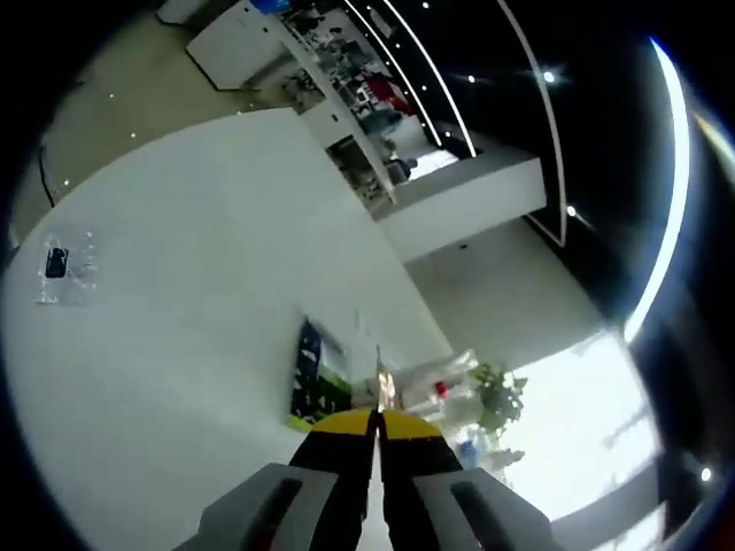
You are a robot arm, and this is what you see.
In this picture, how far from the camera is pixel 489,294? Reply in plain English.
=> Pixel 489,294 is at a depth of 281.3 cm.
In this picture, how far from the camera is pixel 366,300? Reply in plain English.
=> Pixel 366,300 is at a depth of 54.9 cm.
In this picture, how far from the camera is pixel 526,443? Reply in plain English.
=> Pixel 526,443 is at a depth of 173.4 cm.
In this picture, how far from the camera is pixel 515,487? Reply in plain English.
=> Pixel 515,487 is at a depth of 151.8 cm.
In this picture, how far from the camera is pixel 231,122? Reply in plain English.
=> Pixel 231,122 is at a depth of 27.9 cm.
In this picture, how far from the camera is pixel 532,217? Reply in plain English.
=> Pixel 532,217 is at a depth of 291.8 cm.
